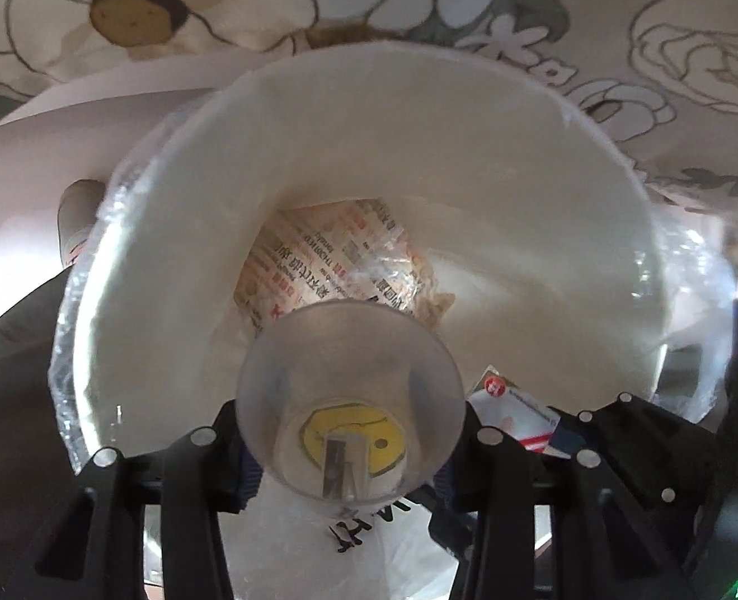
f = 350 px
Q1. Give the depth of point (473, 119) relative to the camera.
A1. ~0.089 metres

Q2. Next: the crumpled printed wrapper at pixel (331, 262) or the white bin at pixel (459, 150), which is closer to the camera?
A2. The white bin

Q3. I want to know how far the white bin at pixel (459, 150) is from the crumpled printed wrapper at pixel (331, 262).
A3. ~0.240 metres

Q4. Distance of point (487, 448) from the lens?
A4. ~0.077 metres

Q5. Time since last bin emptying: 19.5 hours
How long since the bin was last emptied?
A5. 19.5 hours

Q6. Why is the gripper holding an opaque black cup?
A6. The cup in the gripper is actually see-through, not opaque black.

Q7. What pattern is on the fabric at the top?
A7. A floral pattern

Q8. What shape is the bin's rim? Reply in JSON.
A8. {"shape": "round"}

